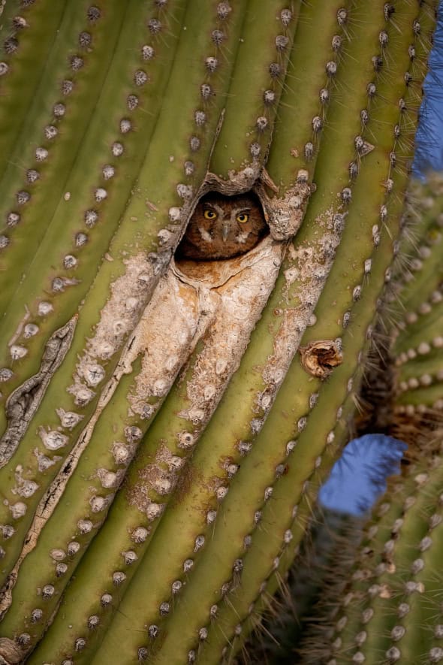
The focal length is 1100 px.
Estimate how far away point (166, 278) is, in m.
0.82
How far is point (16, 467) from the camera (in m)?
0.79
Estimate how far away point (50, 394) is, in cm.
79.3
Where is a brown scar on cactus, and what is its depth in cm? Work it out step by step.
Position in the image: (320, 357)
Edges: (302, 364), (341, 350)
Span in the image = √((341 - 302)² + (364 - 350)²) = 41 px
Actual span ≈ 3.3 cm
Depth = focal length × actual span / span in the image = 1100 × 3.3 / 41 = 88.5 cm
